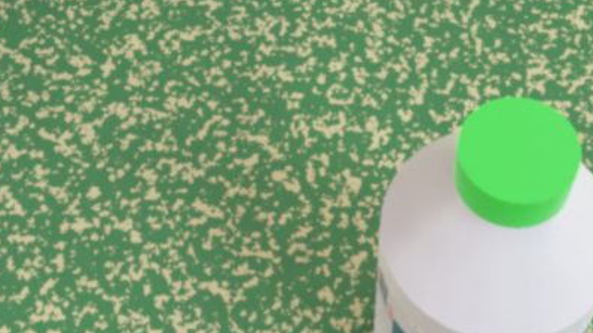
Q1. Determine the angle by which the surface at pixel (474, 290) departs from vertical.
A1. 35 degrees

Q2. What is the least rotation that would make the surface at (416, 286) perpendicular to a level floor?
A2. 35 degrees

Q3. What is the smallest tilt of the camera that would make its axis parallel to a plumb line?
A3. 30 degrees

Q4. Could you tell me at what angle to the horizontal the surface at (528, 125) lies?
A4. 0 degrees

